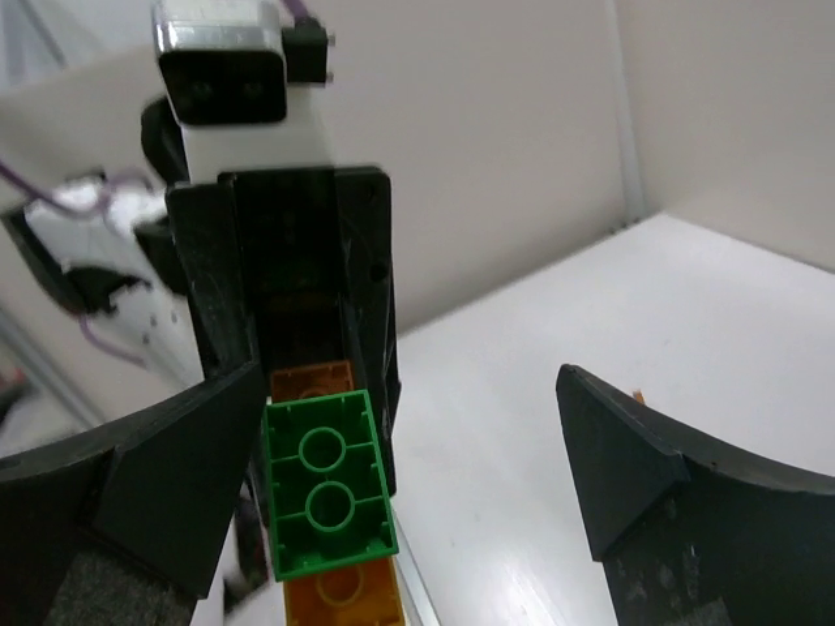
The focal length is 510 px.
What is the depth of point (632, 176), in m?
1.027
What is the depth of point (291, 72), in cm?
19.0
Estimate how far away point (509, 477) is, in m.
0.599
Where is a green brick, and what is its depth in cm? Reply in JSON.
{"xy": [329, 494], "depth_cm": 13.6}
